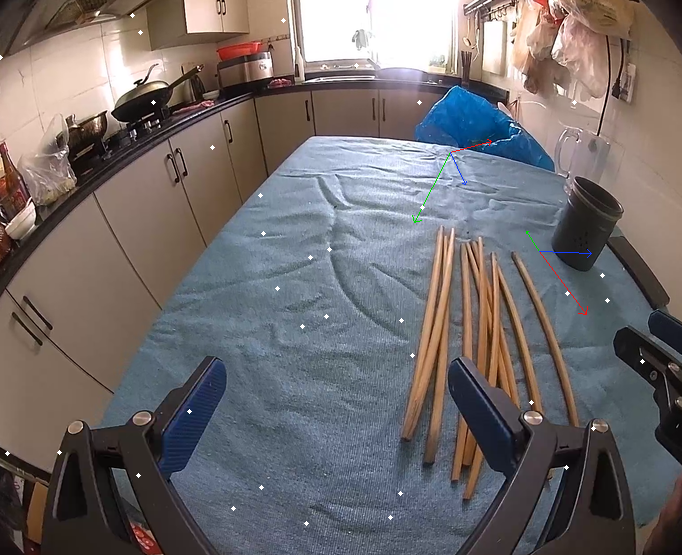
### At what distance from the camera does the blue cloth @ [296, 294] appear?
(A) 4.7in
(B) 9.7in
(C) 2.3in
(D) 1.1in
(B) 9.7in

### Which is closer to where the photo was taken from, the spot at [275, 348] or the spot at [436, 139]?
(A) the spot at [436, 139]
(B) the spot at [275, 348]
(B) the spot at [275, 348]

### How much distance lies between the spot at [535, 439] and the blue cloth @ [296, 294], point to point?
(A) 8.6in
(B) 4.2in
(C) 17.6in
(A) 8.6in

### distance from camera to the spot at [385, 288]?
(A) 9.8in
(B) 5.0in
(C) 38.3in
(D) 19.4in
(A) 9.8in

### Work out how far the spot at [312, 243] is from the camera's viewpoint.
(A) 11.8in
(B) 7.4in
(A) 11.8in

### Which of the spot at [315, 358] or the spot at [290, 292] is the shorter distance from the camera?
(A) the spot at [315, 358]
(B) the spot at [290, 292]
(A) the spot at [315, 358]

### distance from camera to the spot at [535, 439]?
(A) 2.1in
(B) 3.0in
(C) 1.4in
(A) 2.1in

